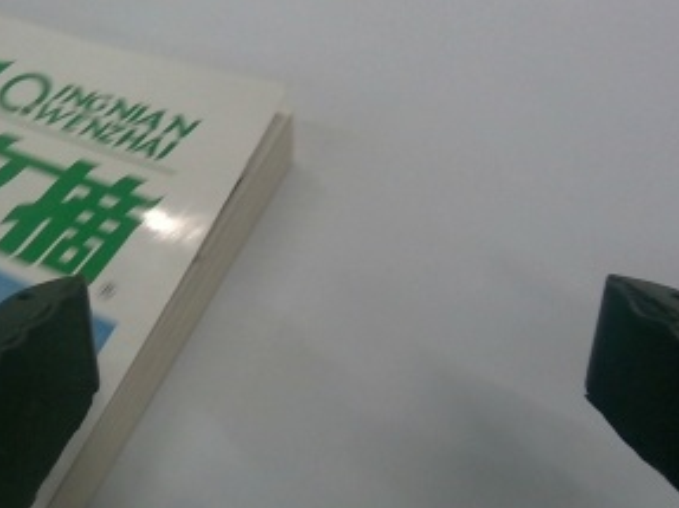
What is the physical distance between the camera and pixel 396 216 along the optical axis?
0.147 metres

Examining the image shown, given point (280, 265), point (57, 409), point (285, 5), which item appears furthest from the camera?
point (285, 5)

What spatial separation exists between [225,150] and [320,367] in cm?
6.0

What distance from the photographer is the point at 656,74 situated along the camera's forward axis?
0.602ft

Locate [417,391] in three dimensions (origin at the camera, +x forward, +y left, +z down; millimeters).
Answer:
(123, -18, 32)

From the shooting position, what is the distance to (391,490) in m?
0.111

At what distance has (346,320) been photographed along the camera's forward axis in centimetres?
13.0

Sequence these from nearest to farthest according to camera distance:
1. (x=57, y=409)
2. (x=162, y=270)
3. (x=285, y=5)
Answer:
(x=57, y=409) → (x=162, y=270) → (x=285, y=5)

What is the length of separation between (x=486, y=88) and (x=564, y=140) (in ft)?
0.100

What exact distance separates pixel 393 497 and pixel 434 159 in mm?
95

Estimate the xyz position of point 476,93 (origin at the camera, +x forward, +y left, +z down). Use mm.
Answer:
(174, -45, -53)

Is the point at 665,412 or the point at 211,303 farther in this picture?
the point at 211,303

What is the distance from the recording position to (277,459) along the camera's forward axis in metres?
0.112

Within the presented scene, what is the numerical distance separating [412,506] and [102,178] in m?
0.106

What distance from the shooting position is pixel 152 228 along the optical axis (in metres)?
0.119

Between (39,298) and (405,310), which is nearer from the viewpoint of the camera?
(39,298)

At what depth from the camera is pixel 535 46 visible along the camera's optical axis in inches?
7.40

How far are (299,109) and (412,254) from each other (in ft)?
0.203

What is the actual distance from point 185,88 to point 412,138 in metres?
0.070

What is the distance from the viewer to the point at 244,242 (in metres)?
0.140

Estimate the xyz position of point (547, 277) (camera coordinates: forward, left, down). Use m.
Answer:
(0.140, -0.054, 0.006)

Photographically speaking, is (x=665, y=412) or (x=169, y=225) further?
(x=169, y=225)

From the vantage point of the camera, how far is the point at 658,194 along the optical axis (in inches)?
6.18
